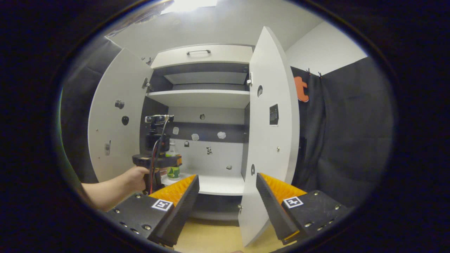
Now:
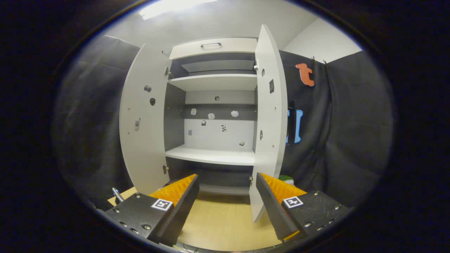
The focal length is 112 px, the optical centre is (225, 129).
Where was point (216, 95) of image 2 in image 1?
[201, 112]
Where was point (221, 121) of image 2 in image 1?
[206, 143]
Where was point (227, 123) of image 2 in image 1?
[213, 145]
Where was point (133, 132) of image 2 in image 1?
[104, 157]
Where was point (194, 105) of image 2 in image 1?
[177, 124]
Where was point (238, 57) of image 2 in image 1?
[229, 68]
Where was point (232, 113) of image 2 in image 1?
[219, 134]
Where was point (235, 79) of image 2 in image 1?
[223, 96]
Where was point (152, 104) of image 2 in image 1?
[125, 123]
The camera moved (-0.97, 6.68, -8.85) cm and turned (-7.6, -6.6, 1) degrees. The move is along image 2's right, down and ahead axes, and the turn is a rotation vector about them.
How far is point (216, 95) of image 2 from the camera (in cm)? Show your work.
Same point in image 1: (201, 112)
Lens distortion: too large to triangulate
Estimated depth ≈ 75.3 cm
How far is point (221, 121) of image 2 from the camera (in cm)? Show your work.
Same point in image 1: (206, 143)
Lens distortion: small
With the camera's turn undone = (206, 143) rotated by (7.6, 6.6, -1) degrees = (219, 128)
Parallax in y = 128 − 121 = 7 px, too small to triangulate
Estimated depth ≈ 77.7 cm
